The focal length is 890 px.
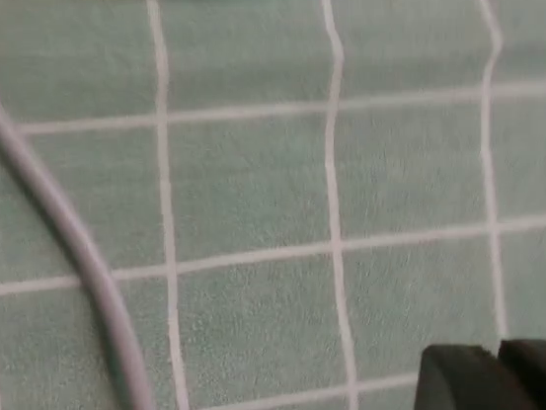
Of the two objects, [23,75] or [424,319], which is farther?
[424,319]

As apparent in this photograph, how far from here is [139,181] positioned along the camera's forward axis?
0.253 metres

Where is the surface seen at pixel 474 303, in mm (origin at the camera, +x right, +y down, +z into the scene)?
(63, 31, 298)

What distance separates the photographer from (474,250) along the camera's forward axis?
0.974ft

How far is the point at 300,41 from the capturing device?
268mm

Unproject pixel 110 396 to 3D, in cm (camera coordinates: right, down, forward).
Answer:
(-4.6, 5.5, 25.1)

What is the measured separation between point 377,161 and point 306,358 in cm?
6.4

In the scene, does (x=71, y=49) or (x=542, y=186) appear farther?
(x=542, y=186)

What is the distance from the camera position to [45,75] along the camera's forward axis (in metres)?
0.242

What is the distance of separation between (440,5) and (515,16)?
0.027 m

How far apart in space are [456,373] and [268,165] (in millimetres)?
163

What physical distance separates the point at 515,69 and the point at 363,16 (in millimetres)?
56

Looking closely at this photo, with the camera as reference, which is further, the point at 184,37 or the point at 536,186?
the point at 536,186

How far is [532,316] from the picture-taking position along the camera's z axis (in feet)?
1.004

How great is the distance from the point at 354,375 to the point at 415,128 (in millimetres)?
79

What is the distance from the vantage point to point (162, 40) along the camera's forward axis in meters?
0.253

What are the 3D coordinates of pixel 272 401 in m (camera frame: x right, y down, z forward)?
(-0.001, 0.059, 0.272)

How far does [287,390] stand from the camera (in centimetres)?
27.4

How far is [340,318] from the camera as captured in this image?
27.9 cm

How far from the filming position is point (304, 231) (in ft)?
0.897

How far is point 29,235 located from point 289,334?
85 millimetres
